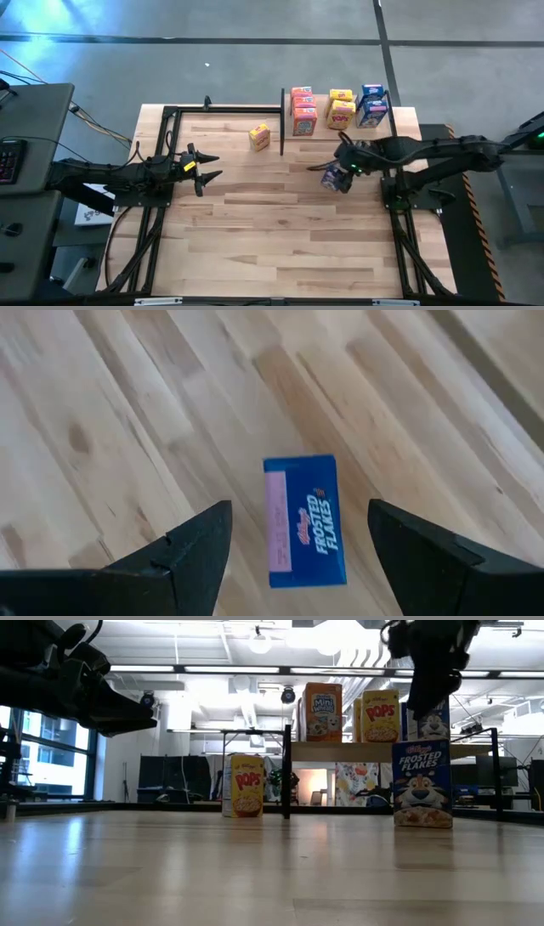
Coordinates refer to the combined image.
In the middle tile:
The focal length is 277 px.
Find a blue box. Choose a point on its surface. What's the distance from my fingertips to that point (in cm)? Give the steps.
Where the fingertips would meet: at (304, 510), depth ≈ 10.9 cm
Blue box: at (300, 520), depth ≈ 15.2 cm
Ahead = object depth - fingertip depth = 15.2 - 10.9 = 4.3 cm
Right of the fingertips ≈ 0.2 cm
Down from the fingertips ≈ 1.3 cm
Total distance = √(ahead² + right² + down²) = √(4.3² + 0.2² + 1.3²) = 4.5 cm
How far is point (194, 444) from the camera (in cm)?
28.7
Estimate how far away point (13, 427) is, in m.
0.295
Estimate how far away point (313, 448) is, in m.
0.282
